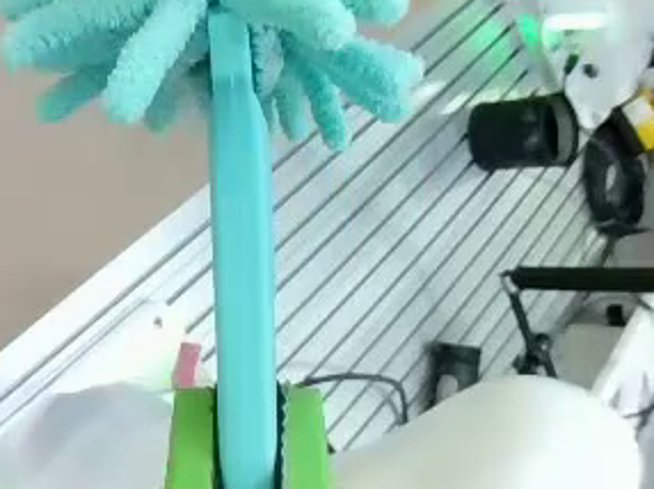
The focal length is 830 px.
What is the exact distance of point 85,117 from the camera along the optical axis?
17.16 inches

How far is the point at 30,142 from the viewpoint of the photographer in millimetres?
414

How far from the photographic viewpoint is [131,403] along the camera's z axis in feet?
1.890

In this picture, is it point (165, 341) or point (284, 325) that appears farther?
point (284, 325)

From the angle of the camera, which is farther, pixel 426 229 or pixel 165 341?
pixel 426 229

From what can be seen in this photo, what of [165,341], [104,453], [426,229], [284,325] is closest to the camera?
[104,453]

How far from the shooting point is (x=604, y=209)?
1124 millimetres

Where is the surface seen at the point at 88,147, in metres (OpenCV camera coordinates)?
(-0.130, -0.053, 0.438)

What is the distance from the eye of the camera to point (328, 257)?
766 mm

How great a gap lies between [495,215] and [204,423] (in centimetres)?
85.7

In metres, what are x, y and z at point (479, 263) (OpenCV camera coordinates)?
(0.174, 0.023, 0.935)

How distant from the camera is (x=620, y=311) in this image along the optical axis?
1068 mm

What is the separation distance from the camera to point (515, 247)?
989 mm

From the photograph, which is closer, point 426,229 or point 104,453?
point 104,453

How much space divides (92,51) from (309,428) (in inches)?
2.90

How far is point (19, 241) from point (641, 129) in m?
0.927

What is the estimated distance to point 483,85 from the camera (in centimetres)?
93.7

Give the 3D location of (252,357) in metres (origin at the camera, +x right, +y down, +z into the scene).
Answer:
(-0.011, 0.018, 0.128)

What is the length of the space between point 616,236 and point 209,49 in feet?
3.640

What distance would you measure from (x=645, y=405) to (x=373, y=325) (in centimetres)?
44.4

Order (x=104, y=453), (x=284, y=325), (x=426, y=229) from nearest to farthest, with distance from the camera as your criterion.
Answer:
(x=104, y=453), (x=284, y=325), (x=426, y=229)

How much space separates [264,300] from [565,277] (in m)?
0.667

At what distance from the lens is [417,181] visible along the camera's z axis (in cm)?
85.6
